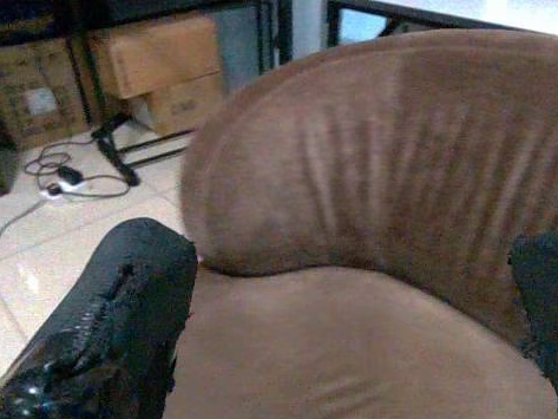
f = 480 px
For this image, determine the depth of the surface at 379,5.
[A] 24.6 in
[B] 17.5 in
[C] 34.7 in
C

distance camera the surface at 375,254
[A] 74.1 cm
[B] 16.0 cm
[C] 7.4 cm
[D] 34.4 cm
A

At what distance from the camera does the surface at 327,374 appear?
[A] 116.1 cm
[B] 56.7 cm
B

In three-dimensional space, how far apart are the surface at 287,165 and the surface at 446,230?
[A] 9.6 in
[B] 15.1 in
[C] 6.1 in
A

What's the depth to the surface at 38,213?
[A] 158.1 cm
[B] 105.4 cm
A

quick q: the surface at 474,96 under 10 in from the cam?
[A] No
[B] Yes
A

